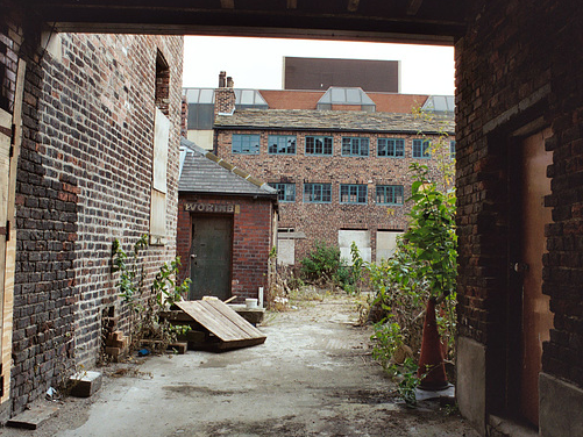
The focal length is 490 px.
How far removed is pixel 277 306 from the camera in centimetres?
1295

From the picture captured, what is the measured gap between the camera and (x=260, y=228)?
1291 centimetres

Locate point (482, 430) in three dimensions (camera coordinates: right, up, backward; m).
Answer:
(1.47, -1.63, -3.70)

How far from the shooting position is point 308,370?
20.2ft

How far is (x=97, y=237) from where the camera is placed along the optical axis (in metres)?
5.63

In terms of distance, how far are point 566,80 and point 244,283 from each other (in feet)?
35.0

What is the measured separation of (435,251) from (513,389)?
1527 mm

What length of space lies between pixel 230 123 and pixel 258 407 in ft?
69.9

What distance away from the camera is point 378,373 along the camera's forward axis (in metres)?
5.94

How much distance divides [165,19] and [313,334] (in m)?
6.39

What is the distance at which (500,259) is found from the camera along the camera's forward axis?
381 centimetres

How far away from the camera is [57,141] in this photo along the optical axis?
15.2 feet

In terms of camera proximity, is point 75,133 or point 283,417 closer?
point 283,417

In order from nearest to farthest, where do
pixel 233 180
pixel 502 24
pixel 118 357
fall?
1. pixel 502 24
2. pixel 118 357
3. pixel 233 180

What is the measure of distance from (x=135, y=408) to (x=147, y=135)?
14.0 ft

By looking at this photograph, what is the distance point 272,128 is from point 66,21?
20.4 meters

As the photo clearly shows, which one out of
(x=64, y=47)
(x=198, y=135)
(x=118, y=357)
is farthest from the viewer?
(x=198, y=135)

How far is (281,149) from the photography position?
24715mm

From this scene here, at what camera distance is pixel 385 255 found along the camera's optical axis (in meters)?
23.6

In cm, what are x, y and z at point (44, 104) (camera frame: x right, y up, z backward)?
(-216, 101, -440)

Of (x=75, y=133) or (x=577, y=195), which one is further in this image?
(x=75, y=133)

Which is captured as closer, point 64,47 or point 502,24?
point 502,24

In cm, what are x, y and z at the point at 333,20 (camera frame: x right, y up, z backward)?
(37, 173, -426)
